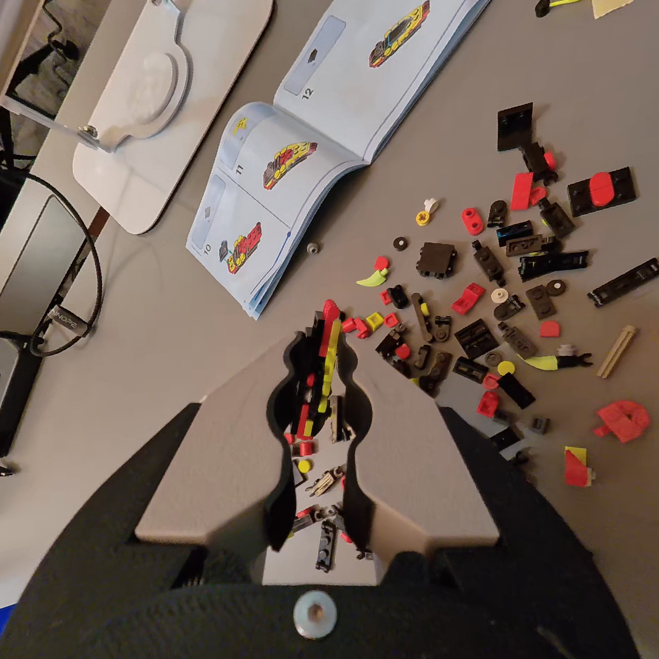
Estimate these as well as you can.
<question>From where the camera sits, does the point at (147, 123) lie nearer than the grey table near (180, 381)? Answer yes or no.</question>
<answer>no</answer>
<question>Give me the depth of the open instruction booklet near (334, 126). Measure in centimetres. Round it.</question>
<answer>26cm</answer>
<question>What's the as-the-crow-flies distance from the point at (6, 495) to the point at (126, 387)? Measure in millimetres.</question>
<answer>219mm</answer>
